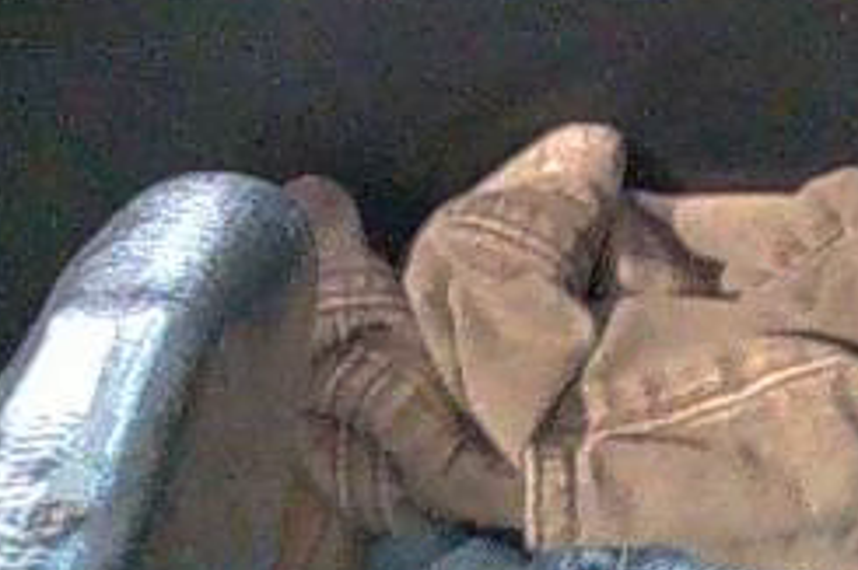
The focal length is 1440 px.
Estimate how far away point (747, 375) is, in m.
0.275
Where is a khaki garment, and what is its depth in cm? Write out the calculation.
Location: (814, 386)
Edges: (707, 557), (823, 176)
Size in pixels = √((823 - 707)² + (557 - 176)²) = 398 px
Real size ≈ 8.1 cm
Depth = focal length × real size / size in pixels = 1440 × 8.1 / 398 = 29.3 cm
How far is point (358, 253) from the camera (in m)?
0.311
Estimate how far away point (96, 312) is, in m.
0.077
